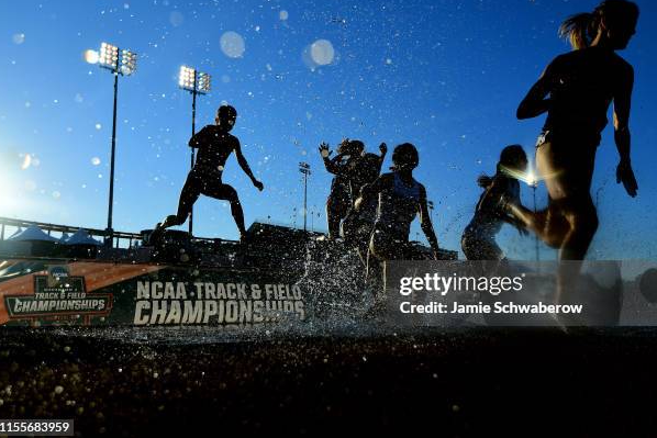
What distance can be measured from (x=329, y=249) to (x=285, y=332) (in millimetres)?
3751

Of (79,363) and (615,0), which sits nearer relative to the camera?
(79,363)

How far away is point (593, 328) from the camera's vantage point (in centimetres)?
410

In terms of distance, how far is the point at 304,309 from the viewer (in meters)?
7.73

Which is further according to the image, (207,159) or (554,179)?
(207,159)

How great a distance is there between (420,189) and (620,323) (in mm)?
2787

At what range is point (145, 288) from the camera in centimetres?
648

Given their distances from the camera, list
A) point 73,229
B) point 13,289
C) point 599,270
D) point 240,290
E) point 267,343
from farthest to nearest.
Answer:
point 73,229
point 240,290
point 13,289
point 599,270
point 267,343

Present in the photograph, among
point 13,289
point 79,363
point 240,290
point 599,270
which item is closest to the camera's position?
point 79,363

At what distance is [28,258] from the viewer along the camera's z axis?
6.03 meters

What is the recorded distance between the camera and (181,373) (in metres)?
2.05

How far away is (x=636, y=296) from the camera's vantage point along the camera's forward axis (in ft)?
22.6

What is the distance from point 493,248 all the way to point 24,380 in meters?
5.67

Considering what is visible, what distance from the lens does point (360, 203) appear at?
21.6 ft

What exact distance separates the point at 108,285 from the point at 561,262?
549cm

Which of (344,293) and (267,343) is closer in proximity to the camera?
(267,343)

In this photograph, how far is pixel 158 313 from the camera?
6.44 meters

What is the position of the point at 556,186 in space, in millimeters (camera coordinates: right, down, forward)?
(1675, -243, 3517)

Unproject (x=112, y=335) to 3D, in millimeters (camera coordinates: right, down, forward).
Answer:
(-1992, 1074, 4398)

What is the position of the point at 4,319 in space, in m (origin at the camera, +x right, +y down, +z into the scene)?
(-4.01, 1.25, 5.90)

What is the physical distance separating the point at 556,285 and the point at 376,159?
495 centimetres

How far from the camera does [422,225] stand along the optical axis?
6107 mm

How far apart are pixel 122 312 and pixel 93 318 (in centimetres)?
36
